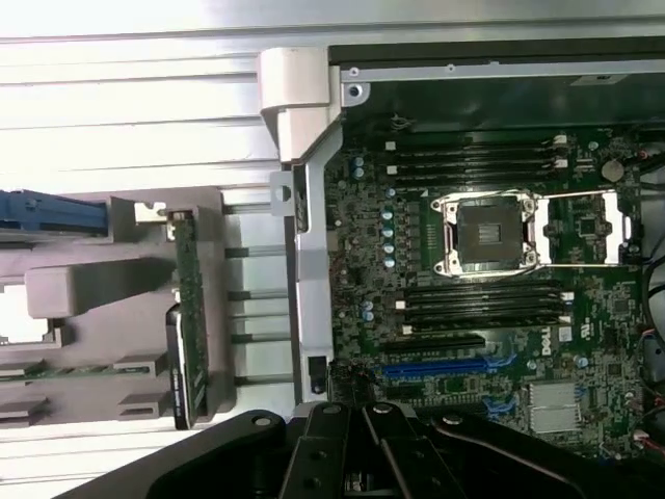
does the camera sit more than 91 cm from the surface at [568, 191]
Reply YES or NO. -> NO
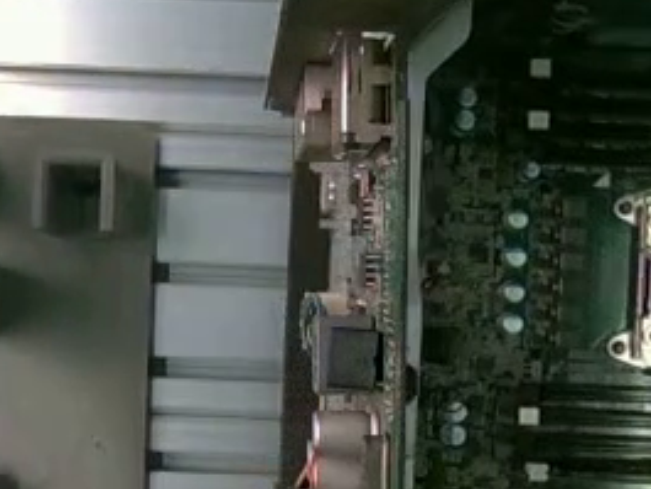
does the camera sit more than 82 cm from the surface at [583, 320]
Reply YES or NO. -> NO
